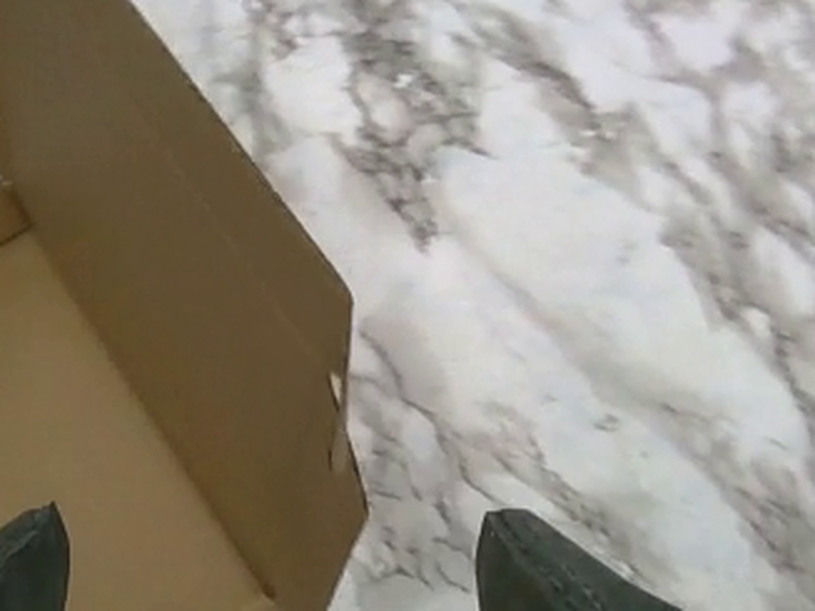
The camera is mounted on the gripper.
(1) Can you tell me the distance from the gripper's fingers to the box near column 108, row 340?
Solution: Roughly 250 millimeters.
